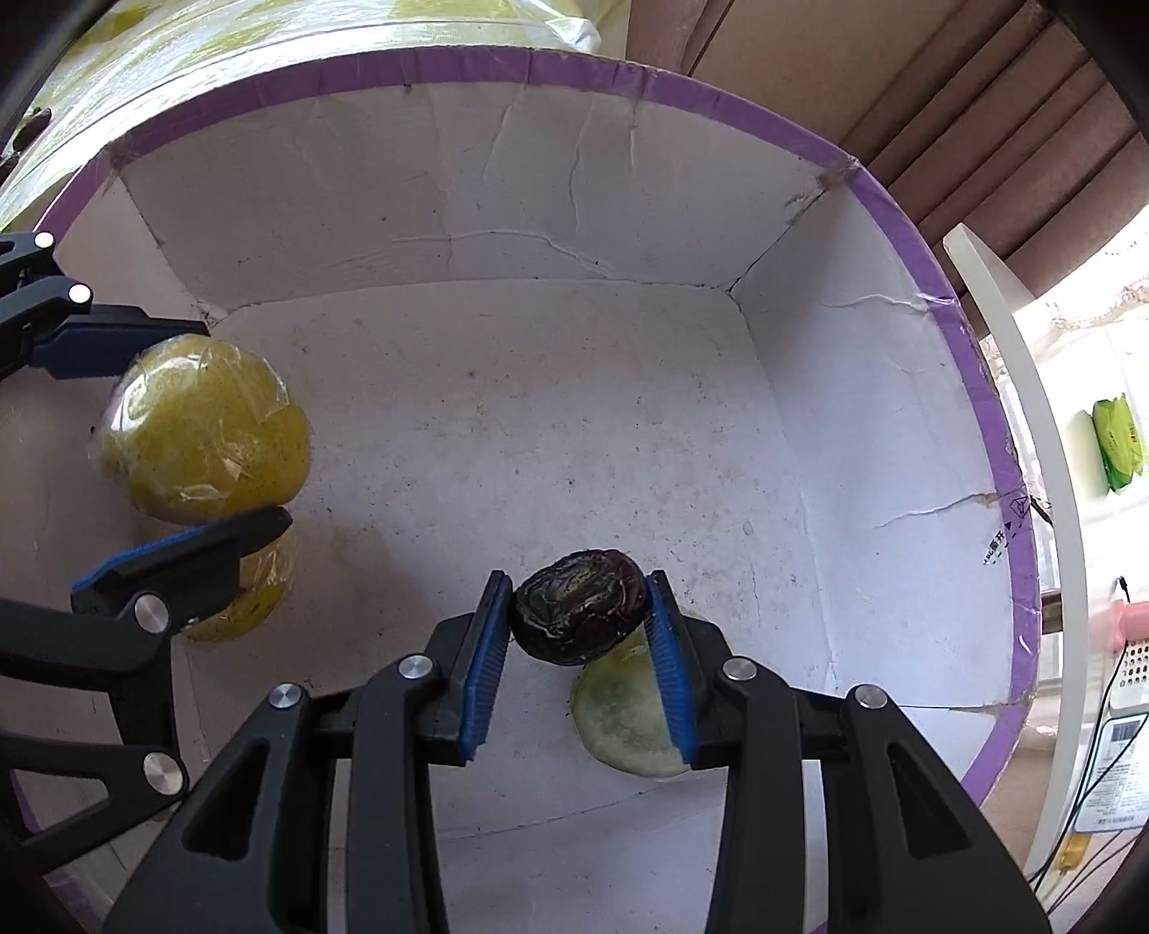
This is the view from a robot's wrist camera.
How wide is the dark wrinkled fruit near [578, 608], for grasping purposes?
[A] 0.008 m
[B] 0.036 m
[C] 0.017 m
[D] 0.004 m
[B] 0.036 m
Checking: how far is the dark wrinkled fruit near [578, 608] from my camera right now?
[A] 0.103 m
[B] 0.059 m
[A] 0.103 m
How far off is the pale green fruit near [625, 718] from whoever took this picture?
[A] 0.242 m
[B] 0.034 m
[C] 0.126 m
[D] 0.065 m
[C] 0.126 m
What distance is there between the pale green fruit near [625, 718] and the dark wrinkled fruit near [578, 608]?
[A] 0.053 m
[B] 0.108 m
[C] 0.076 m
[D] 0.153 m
[A] 0.053 m
